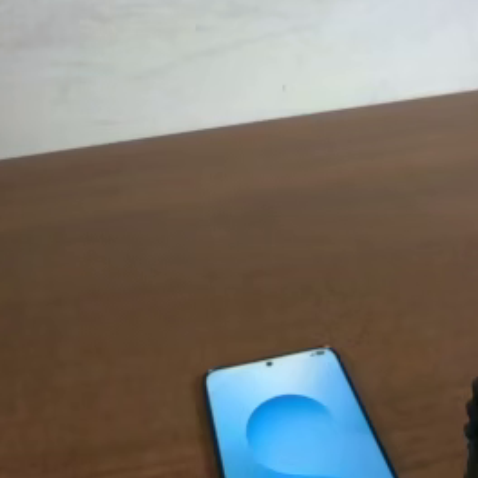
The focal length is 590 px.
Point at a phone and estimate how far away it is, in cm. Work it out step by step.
Position in the image: (306, 469)
Endpoints: (222, 470), (376, 440)
Apparent size = √((376 - 222)² + (470 - 440)²) = 157 px
Actual size ≈ 7.3 cm
Depth = focal length × actual size / apparent size = 590 × 7.3 / 157 = 27.4 cm
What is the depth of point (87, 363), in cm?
34.7
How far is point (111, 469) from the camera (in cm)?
28.3
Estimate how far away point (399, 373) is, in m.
0.312
